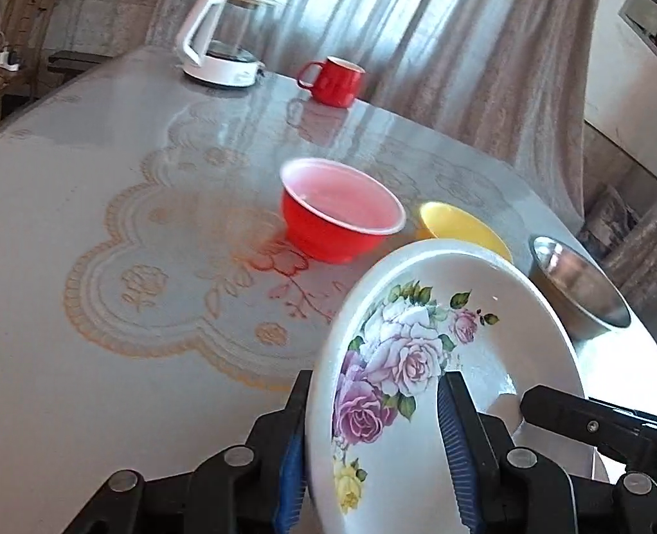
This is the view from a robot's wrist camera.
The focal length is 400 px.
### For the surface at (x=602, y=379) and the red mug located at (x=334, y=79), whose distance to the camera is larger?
red mug located at (x=334, y=79)

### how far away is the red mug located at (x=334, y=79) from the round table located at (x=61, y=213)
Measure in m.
0.568

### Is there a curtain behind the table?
Yes, there is.

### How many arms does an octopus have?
An octopus has eight arms.

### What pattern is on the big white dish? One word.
Floral

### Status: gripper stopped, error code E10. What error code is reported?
Error code E10

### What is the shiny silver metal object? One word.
Bowl

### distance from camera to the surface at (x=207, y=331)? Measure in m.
0.243

